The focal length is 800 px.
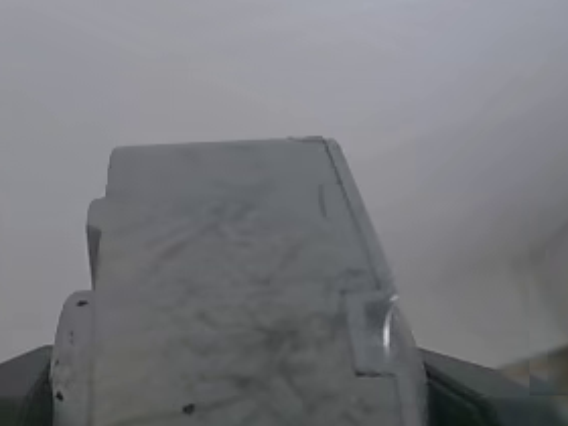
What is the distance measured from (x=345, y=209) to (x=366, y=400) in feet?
0.09

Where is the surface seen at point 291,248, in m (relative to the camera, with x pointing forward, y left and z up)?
(0.087, -0.001, -0.004)

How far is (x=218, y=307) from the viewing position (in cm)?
7.9

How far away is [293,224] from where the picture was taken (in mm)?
90

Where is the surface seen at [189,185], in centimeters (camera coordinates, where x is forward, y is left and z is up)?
(9.5, 1.1, 0.3)

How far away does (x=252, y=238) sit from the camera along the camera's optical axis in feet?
0.29

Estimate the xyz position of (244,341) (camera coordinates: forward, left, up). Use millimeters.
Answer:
(76, 4, -12)

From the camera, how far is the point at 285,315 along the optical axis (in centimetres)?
7.9

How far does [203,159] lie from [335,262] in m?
0.02

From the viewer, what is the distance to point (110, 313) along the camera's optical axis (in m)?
0.08

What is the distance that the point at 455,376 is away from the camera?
83 mm

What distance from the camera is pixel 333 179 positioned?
0.10 metres

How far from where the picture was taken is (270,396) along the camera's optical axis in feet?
0.24

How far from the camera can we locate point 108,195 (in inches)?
3.66
